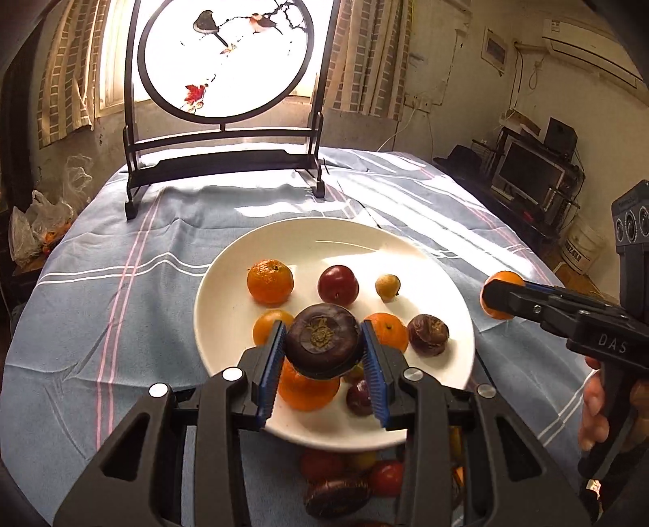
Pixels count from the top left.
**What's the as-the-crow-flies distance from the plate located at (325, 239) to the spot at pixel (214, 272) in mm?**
139

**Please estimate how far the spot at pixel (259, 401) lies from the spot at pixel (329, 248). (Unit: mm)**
239

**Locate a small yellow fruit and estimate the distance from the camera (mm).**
(388, 286), 246 millimeters

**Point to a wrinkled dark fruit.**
(428, 334)

